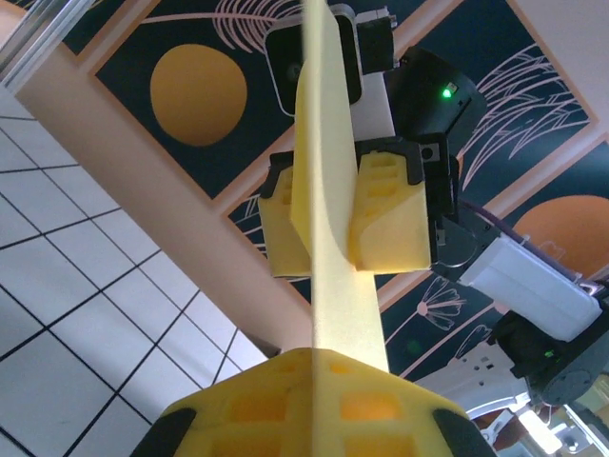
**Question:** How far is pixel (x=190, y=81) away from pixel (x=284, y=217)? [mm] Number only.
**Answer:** 642

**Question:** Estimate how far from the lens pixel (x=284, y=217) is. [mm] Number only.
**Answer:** 142

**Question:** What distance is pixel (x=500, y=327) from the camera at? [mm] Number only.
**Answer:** 401

